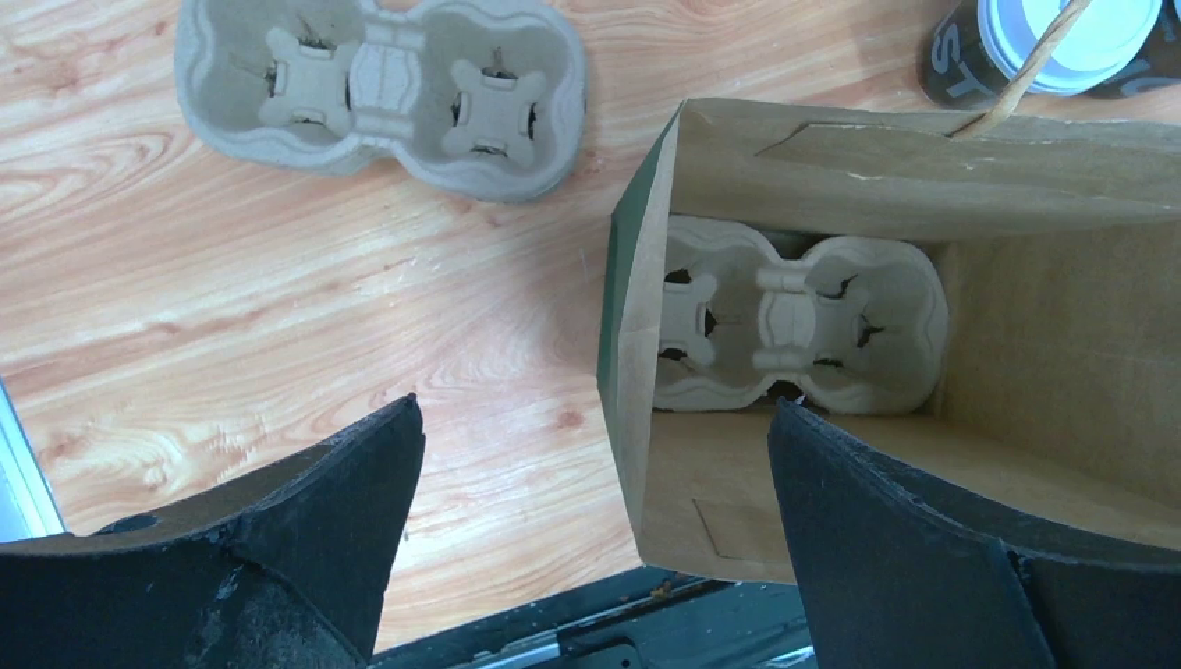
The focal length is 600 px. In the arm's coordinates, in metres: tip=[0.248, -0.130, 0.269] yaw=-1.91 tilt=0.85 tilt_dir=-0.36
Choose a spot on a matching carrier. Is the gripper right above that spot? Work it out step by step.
Matching carrier: pixel (376, 84)
Going straight down, the gripper lands at: (584, 350)
Error right in the image: about -0.113 m
Error up in the image: about 0.144 m
Image right, in the arm's axes = (cos(yaw), sin(yaw)) = (cos(-1.91), sin(-1.91)) = (-0.333, -0.943)
Image up, in the arm's axes = (-sin(yaw), cos(yaw)) = (0.943, -0.333)
Move = error right * image right + error up * image up = -0.113 * (-0.333, -0.943) + 0.144 * (0.943, -0.333) = (0.173, 0.059) m
Goal = tip + move = (0.248, -0.130) + (0.173, 0.059) = (0.421, -0.071) m
Distance to move = sqrt(0.173^2 + 0.059^2) = 0.183 m
Lined up (within 0.02 m)? 0.183 >= 0.02, so no
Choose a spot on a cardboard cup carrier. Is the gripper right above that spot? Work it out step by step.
Cardboard cup carrier: pixel (795, 328)
Going straight down, the gripper lands at: (584, 350)
Error right in the image: about 0.127 m
Error up in the image: about 0.017 m
Image right, in the arm's axes = (cos(yaw), sin(yaw)) = (cos(-1.91), sin(-1.91)) = (-0.333, -0.943)
Image up, in the arm's axes = (-sin(yaw), cos(yaw)) = (0.943, -0.333)
Move = error right * image right + error up * image up = 0.127 * (-0.333, -0.943) + 0.017 * (0.943, -0.333) = (-0.026, -0.125) m
Goal = tip + move = (0.248, -0.130) + (-0.026, -0.125) = (0.222, -0.255) m
Distance to move = sqrt((-0.026)^2 + (-0.125)^2) = 0.128 m
Lined up (within 0.02 m)? 0.128 >= 0.02, so no
